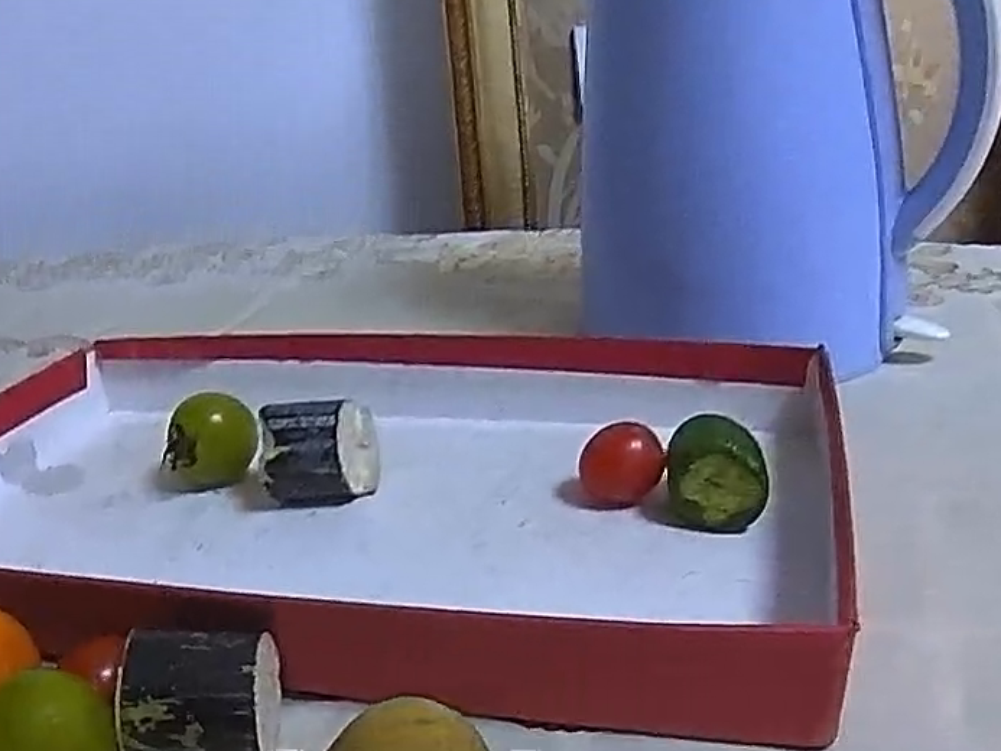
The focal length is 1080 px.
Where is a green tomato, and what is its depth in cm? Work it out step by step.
Position in the image: (210, 436)
Edges: (202, 489), (221, 393)
Size in pixels = sqrt((221 - 202)^2 + (489 - 393)^2) = 98 px
Physical size: about 3.6 cm
Depth = focal length * physical size / size in pixels = 1080 * 3.6 / 98 = 39.7 cm
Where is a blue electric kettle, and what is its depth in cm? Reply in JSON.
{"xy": [747, 201], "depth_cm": 41.7}
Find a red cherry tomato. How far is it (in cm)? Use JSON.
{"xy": [618, 468], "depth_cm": 33.8}
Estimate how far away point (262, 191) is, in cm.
118.4
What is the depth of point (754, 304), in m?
0.43
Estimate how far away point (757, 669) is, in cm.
22.8
